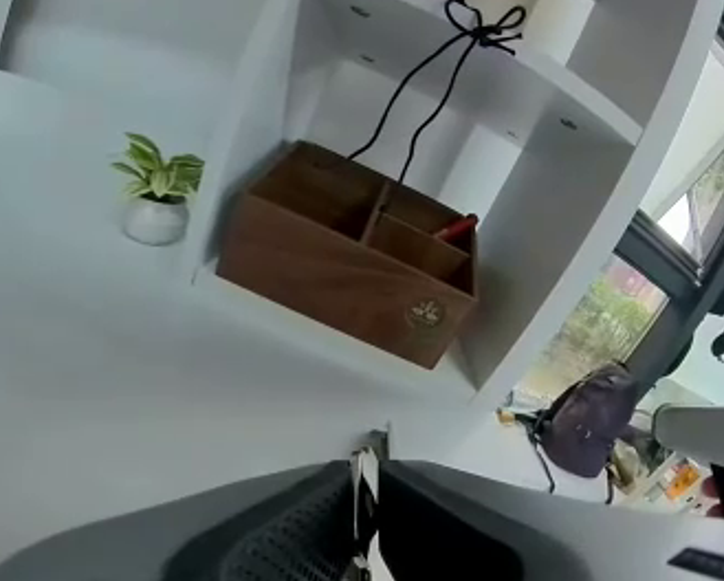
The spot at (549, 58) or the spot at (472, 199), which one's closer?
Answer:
spot at (549, 58)
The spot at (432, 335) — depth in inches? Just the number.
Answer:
9.9
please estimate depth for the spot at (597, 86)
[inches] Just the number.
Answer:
10.2
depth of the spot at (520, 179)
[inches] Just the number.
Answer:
14.3
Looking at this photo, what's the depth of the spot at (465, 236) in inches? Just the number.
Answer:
12.0
